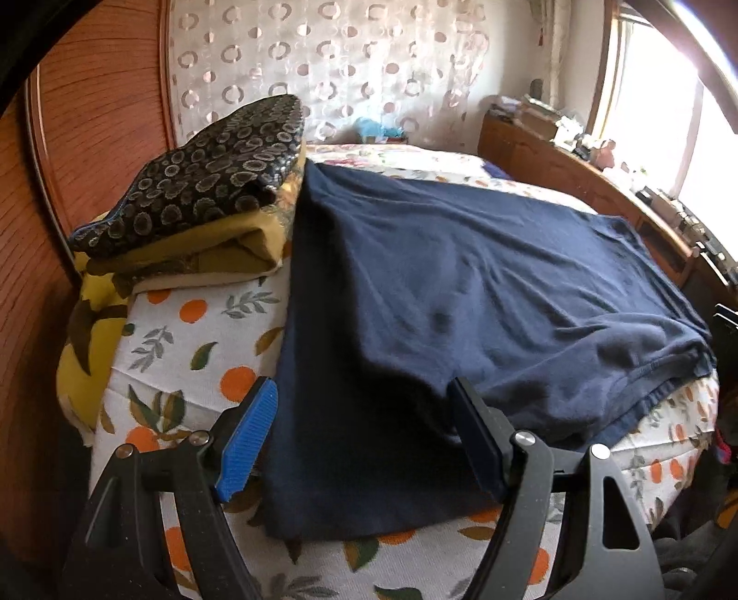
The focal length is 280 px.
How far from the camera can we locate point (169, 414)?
0.118 metres

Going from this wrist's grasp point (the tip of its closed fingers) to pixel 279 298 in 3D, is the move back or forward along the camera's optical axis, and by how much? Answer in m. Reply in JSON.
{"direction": "forward", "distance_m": 0.049}

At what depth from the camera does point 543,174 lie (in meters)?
1.395

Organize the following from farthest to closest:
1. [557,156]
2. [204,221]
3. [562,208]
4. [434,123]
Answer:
[434,123], [557,156], [562,208], [204,221]

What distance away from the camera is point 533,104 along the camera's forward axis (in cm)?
125.0

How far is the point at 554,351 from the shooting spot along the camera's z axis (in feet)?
0.513

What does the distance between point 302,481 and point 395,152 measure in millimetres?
1420

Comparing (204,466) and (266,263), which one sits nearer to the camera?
(204,466)

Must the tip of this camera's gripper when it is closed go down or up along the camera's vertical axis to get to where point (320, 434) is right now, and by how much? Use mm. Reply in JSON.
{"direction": "down", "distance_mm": 21}

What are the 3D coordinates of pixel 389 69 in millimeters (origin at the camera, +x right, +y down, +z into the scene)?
(185, -1641, 1427)

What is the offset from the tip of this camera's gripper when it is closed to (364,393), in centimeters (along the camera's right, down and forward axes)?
(0.1, 0.5, 0.3)

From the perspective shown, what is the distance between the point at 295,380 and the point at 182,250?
115mm

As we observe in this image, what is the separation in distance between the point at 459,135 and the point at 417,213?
218.8 centimetres

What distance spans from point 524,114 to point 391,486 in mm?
2197

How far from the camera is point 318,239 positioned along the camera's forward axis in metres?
0.206

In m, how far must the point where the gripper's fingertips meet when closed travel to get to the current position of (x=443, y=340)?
0.050

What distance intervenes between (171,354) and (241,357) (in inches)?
1.87

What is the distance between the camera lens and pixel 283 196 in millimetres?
190

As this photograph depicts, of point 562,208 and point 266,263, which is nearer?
point 266,263

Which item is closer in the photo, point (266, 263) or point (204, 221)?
point (204, 221)

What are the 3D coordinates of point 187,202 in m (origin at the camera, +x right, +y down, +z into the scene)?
(-0.107, -0.067, 0.143)

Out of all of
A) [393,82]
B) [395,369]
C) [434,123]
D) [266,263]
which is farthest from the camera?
[434,123]

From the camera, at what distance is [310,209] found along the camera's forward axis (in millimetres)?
226

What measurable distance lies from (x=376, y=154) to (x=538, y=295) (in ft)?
3.946

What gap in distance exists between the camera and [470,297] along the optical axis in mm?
178

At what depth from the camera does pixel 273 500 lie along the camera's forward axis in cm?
9.5

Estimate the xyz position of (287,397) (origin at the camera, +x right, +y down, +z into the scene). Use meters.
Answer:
(-0.036, 0.042, 0.131)
